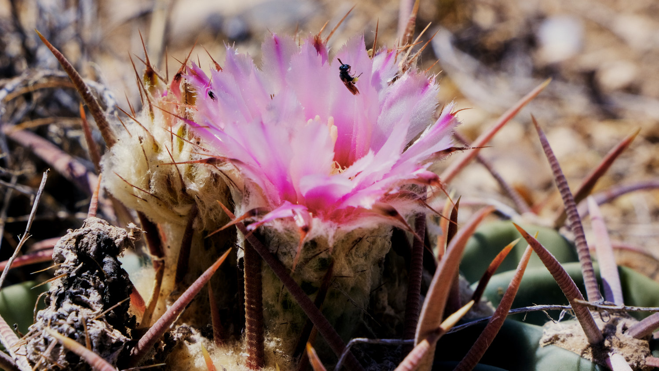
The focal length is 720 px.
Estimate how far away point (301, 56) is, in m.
0.170
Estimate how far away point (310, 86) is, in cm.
17.0
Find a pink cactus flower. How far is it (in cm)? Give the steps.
Pixel: (323, 132)
Opposite edges: (194, 106), (437, 156)
Size in the image = sqrt((437 - 194)^2 + (156 - 106)^2) = 248 px
Actual size ≈ 5.6 cm
Distance from the camera = focal length * actual size / size in the image = 720 * 5.6 / 248 = 16.3 cm
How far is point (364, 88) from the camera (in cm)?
16.8
